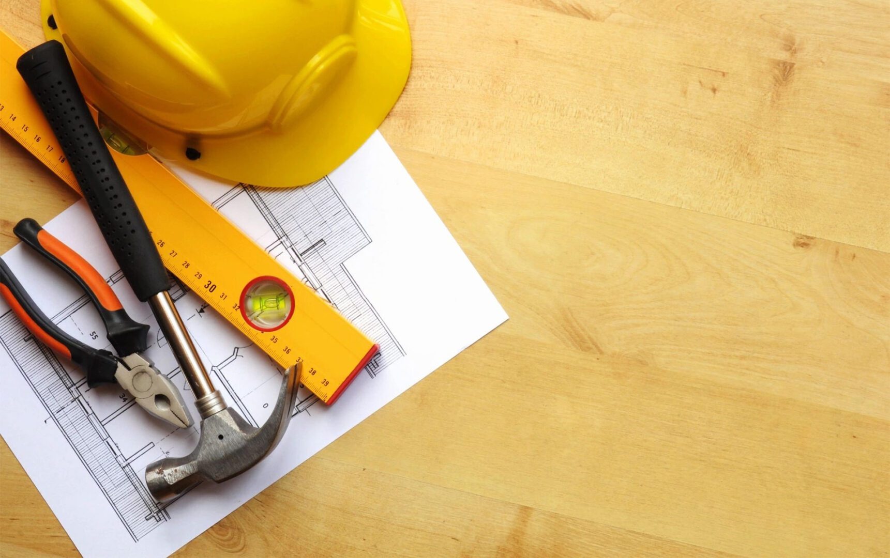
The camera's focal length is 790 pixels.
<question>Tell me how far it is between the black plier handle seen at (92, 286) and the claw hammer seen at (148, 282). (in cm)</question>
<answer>About 4.1 cm apart.</answer>
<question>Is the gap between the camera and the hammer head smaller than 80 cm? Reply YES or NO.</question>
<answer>YES</answer>
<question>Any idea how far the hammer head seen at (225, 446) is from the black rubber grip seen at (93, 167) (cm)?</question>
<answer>About 18.3 cm.</answer>
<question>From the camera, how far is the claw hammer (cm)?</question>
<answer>I'd estimate 46.8 cm.</answer>
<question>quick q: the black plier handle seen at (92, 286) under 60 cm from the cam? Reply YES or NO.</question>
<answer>YES</answer>
